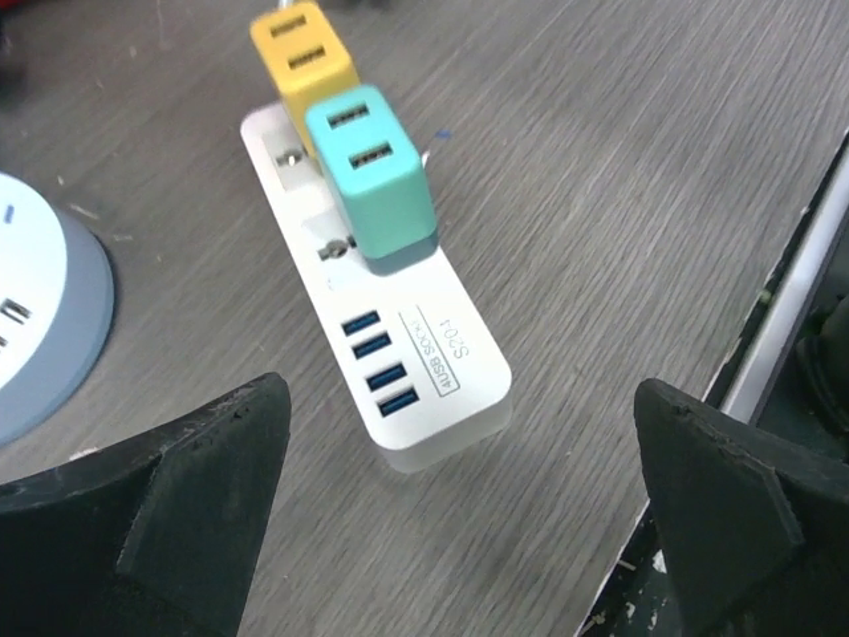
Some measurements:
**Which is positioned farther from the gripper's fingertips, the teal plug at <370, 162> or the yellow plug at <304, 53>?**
The yellow plug.

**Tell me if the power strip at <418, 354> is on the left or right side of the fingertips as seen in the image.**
Left.

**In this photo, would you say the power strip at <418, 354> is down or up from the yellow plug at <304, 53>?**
Down.

